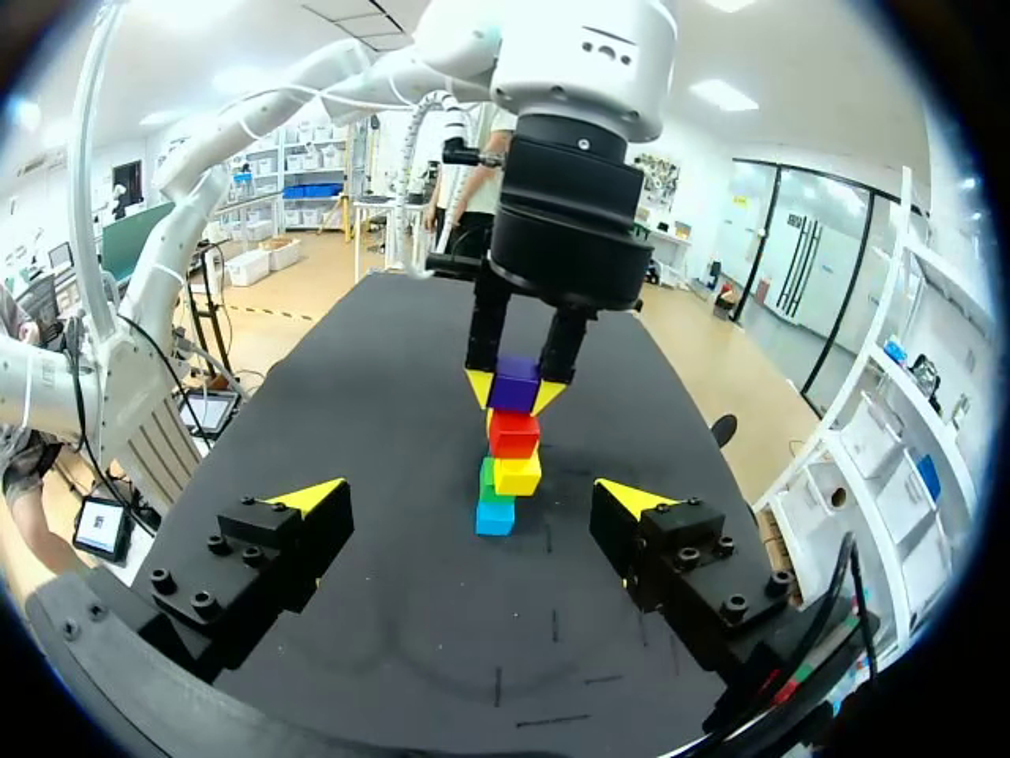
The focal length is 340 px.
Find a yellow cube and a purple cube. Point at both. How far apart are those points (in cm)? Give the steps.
Yellow cube: pixel (516, 477), depth ≈ 24.0 cm
Purple cube: pixel (516, 378), depth ≈ 22.8 cm
Offset across the image ≈ 7.5 cm
Depth offset = 24.0 - 22.8 = 1.2 cm
Total distance = sqrt(offset across the image^2 + depth offset^2) = sqrt(7.5^2 + 1.2^2) = 7.6 cm
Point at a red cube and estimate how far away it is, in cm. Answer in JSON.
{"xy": [513, 433], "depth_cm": 23.3}
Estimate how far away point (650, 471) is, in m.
0.364
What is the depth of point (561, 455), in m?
0.374
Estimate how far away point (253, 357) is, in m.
1.620
